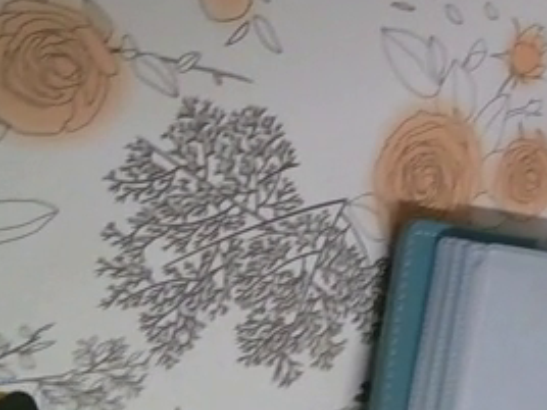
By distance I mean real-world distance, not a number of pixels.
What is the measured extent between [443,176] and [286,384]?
2.80 inches

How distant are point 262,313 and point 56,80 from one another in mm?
72

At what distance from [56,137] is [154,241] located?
3.1cm

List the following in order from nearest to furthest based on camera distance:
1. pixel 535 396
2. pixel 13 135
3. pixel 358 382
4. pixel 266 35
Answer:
pixel 13 135 < pixel 266 35 < pixel 358 382 < pixel 535 396

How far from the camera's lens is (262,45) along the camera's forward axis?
0.19m

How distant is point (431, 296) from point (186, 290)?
0.07 m

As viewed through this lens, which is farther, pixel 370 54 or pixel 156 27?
pixel 370 54

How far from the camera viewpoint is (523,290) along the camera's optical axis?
0.749 feet

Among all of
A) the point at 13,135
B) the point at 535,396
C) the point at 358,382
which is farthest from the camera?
the point at 535,396

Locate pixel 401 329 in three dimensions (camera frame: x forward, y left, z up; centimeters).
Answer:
(21.3, -3.4, -3.3)

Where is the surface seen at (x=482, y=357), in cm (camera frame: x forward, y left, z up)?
(22.3, -5.9, -4.3)

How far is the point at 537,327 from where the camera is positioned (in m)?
0.23

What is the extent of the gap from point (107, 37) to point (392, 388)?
0.12 metres

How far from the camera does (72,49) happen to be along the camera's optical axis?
0.540ft

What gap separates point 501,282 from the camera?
8.78 inches

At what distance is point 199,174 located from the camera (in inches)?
7.19

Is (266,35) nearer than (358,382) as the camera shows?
Yes

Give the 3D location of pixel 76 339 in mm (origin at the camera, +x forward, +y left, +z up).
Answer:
(173, 39, -27)

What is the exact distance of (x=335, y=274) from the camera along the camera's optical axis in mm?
206

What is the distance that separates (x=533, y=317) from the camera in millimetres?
231

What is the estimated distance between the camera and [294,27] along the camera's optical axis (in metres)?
0.19

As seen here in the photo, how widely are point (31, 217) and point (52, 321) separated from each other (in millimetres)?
21
